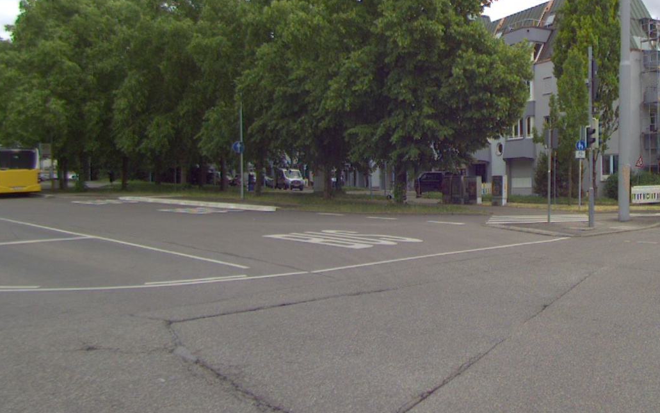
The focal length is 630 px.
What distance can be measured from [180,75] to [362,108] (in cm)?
2111

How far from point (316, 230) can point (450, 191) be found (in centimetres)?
1763

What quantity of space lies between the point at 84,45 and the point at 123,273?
142 ft

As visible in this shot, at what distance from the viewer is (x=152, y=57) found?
43.1 m

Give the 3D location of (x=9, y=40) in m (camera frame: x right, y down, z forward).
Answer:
(-21.17, -10.81, 46.76)

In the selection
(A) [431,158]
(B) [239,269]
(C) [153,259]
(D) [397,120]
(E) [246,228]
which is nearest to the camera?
(B) [239,269]

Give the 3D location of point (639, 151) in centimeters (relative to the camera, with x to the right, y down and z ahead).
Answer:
(2100, -357, 3999)

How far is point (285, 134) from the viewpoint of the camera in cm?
3222

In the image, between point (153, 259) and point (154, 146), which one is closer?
point (153, 259)

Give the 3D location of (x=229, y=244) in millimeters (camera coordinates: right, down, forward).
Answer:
(-2151, 816, 14684)

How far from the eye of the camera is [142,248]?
1396cm

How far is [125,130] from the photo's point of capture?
1715 inches

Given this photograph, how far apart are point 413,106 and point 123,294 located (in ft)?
57.8

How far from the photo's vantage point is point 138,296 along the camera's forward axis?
8721 millimetres

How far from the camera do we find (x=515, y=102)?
23395 millimetres

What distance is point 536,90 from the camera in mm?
44639

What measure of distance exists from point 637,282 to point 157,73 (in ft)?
135

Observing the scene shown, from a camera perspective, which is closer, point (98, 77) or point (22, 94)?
point (22, 94)

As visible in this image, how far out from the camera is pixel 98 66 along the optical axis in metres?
44.4

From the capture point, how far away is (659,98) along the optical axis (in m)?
38.4

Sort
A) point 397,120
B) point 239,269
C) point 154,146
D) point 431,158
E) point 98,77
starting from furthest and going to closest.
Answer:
point 98,77, point 154,146, point 431,158, point 397,120, point 239,269

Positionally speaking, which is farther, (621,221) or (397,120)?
(397,120)

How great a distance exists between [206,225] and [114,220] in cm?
423
